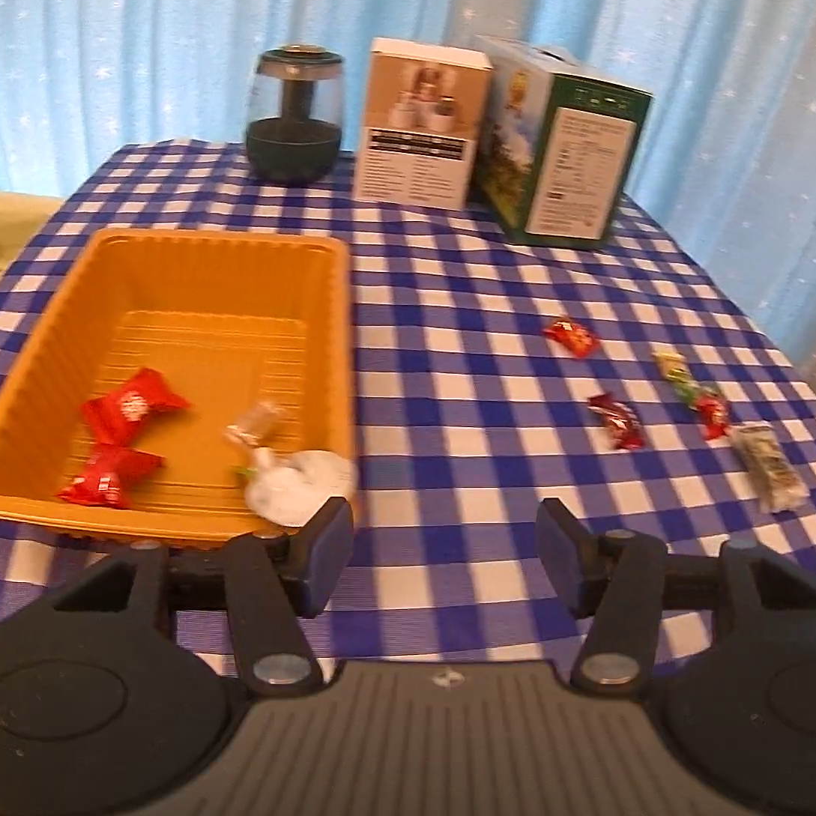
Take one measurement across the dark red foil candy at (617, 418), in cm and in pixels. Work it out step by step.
Real size ≈ 5.1 cm
Edge pixels: (602, 394), (636, 449)
Apparent size = √((636 - 602)² + (449 - 394)²) = 65 px
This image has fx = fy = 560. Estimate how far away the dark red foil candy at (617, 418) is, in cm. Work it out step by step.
Distance from the camera = focal length · real size / apparent size = 560 · 5.1 / 65 = 43.9 cm
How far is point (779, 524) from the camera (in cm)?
37.7
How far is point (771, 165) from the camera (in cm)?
83.5
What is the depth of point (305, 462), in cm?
27.5
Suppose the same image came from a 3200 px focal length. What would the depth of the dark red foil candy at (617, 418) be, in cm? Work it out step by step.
Distance from the camera = focal length · real size / apparent size = 3200 · 5.1 / 65 = 251.1 cm
